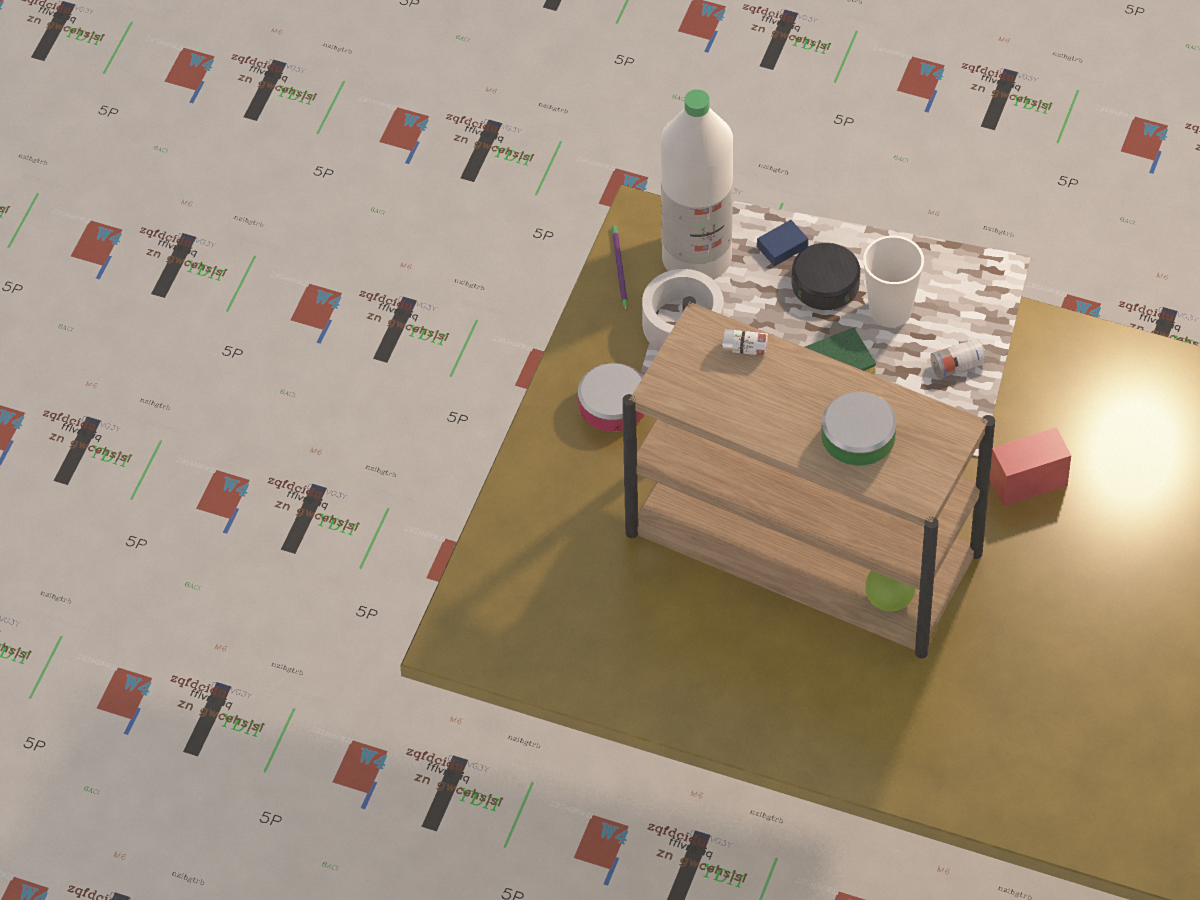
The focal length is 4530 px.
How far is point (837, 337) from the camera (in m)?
5.571
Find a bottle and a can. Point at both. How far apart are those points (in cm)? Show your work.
Bottle: at (697, 189), depth ≈ 549.6 cm
Can: at (607, 395), depth ≈ 551.6 cm
Gap in the image plane ≈ 27.3 cm
Depth gap = 551.6 - 549.6 = 2.0 cm
Distance = √(gap in the image plane² + depth gap²) = √(27.3² + 2.0²) = 27.4 cm
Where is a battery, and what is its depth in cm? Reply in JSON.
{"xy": [745, 342], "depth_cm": 523.1}
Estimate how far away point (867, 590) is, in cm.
533.5
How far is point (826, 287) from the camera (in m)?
5.603
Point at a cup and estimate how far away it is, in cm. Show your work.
Pixel: (892, 279)
Edge pixels: (893, 236), (893, 327)
Apparent size = 327 - 236 = 91 px
True size ≈ 11.5 cm
Distance = focal length × true size / apparent size = 4530 × 11.5 / 91 = 572.5 cm
